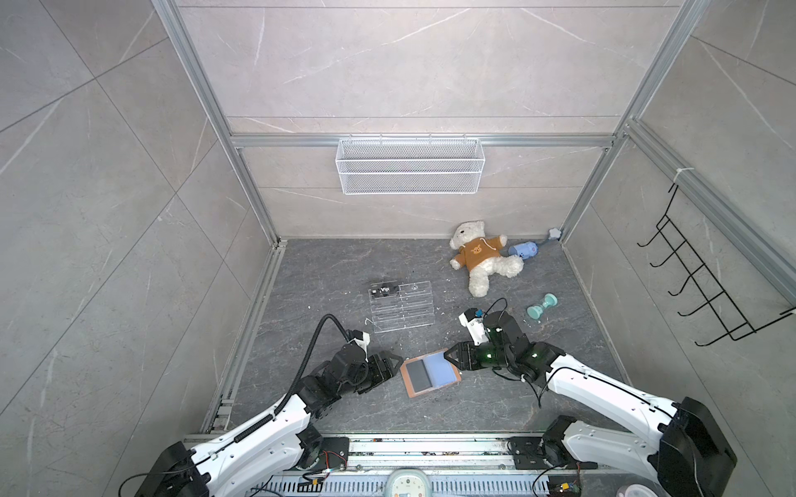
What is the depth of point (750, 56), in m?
0.600
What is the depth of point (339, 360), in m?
0.613
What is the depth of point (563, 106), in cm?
87.7
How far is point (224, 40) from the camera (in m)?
0.752
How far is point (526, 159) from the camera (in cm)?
100.2
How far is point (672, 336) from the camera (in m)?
0.775
